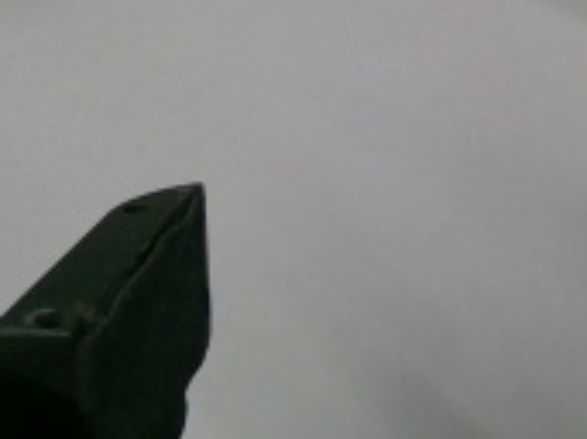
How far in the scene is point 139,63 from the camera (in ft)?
0.833

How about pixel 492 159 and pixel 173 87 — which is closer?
pixel 492 159

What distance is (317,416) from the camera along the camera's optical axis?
0.167 meters

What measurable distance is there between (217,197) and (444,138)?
65 mm

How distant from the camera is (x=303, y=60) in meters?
0.233

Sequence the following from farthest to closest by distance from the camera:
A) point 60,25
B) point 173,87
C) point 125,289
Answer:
point 60,25, point 173,87, point 125,289

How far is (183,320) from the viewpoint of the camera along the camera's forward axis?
9.1 centimetres

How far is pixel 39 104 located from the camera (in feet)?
0.838

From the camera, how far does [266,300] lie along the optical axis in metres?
0.187

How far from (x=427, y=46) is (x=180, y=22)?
90 mm

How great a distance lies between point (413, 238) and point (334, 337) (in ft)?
0.104

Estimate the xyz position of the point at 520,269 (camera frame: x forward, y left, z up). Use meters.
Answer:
(0.172, -0.054, -0.012)

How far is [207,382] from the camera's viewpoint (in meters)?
0.180

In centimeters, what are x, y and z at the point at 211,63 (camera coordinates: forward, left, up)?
(24.4, 2.6, 5.1)

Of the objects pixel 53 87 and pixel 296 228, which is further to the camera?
pixel 53 87

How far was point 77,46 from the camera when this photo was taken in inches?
10.59

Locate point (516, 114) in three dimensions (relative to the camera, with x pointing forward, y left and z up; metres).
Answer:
(0.198, -0.061, 0.029)

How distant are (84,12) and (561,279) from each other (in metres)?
0.200

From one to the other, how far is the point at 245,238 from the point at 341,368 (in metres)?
0.047

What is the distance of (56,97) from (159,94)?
0.124 feet

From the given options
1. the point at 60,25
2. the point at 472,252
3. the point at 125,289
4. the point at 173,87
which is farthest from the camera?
the point at 60,25

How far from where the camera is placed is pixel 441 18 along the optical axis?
0.746 feet

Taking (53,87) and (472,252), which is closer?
(472,252)
